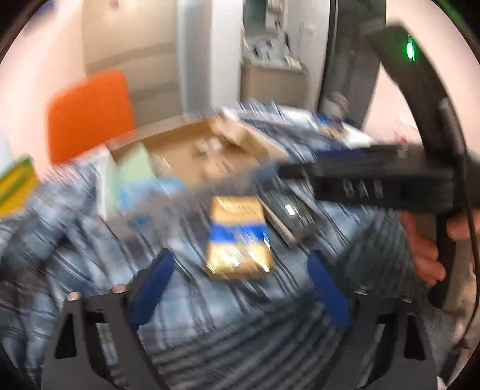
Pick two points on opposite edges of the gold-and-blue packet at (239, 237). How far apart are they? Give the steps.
Actual size: about 5.6 cm
Endpoints: (208, 237), (268, 237)
Size in pixels = 268 - 208 = 60 px
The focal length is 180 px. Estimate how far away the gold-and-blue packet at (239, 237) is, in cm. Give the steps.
Depth = focal length * actual size / size in pixels = 180 * 5.6 / 60 = 16.8 cm
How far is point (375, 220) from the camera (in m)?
0.207
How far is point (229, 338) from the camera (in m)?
0.120
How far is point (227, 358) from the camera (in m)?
0.106
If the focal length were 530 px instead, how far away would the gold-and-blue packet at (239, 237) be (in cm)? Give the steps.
Depth = focal length * actual size / size in pixels = 530 * 5.6 / 60 = 49.5 cm
